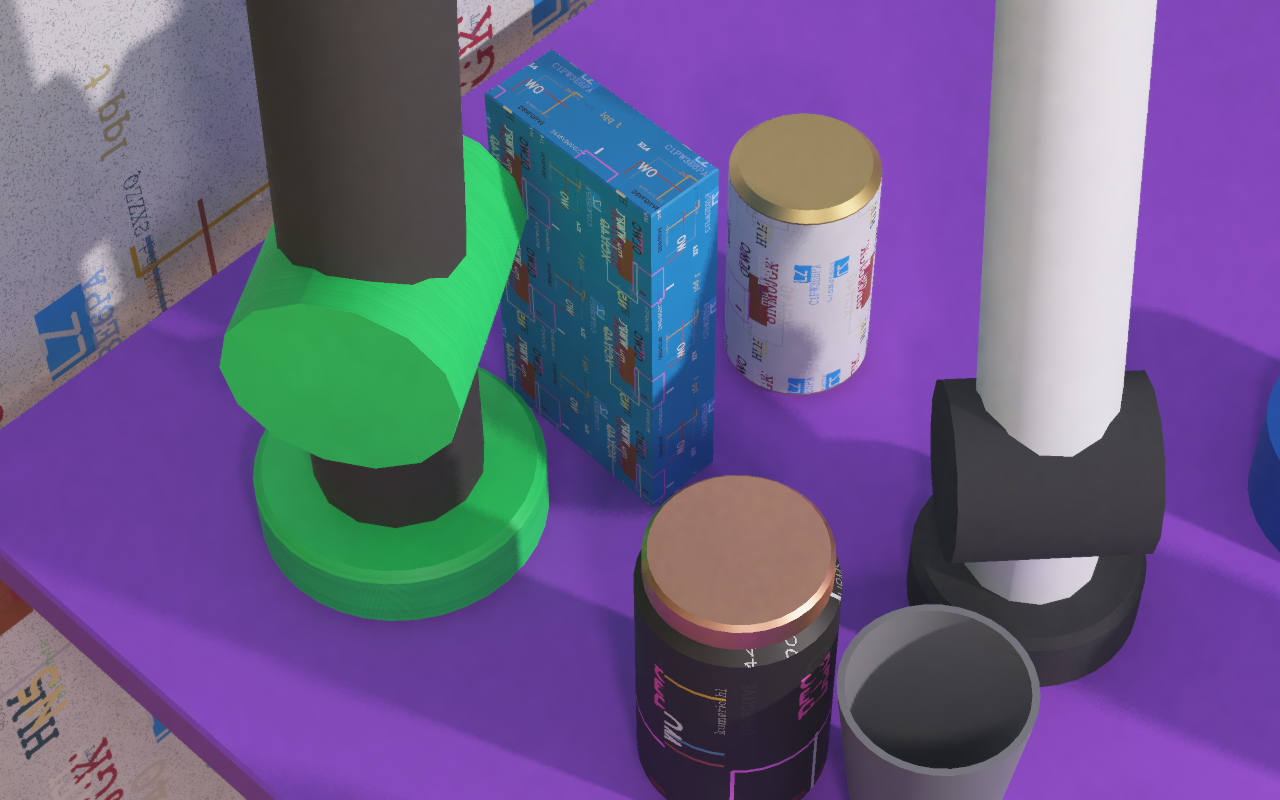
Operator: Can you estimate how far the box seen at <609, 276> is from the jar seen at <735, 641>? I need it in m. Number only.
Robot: 0.182
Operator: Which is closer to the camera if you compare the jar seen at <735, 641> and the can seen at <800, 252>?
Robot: jar
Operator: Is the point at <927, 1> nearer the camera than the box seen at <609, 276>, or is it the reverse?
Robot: box seen at <609, 276>
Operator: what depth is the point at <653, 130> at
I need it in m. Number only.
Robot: 1.039
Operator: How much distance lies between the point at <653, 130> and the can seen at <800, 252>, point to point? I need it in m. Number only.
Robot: 0.109
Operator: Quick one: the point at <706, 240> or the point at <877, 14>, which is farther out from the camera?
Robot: point at <877, 14>
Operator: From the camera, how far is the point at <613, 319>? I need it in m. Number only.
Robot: 1.081
